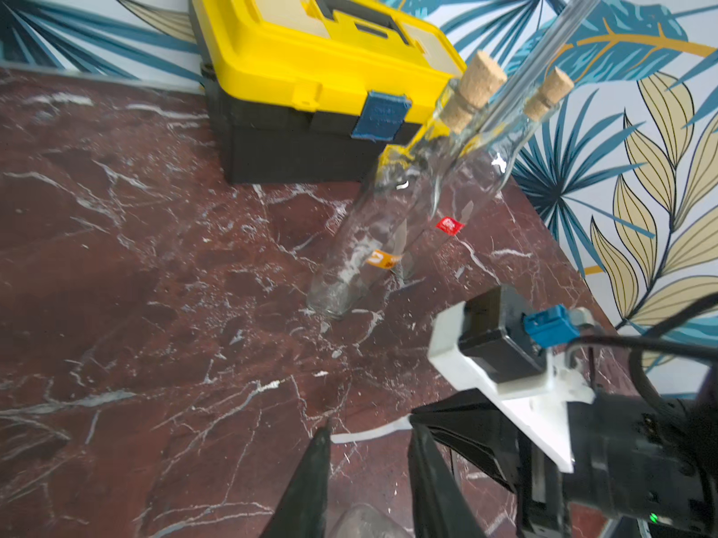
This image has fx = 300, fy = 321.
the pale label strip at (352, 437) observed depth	31 cm
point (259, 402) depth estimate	29 cm
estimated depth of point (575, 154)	67 cm
